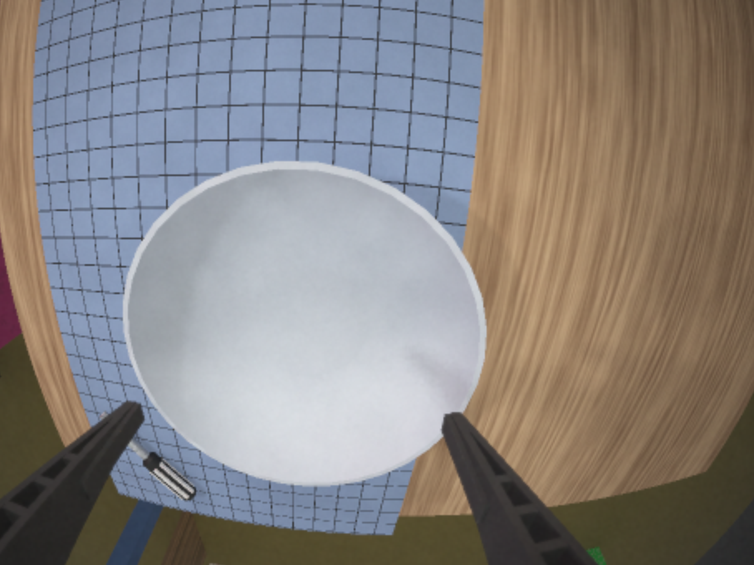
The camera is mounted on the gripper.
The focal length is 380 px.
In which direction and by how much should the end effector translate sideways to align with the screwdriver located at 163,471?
Left 12 centimetres
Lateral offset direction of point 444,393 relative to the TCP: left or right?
Right
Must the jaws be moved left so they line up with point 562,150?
No
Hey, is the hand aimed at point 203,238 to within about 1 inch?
No
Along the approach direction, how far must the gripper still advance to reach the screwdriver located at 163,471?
12 centimetres
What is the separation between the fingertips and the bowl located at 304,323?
11 centimetres
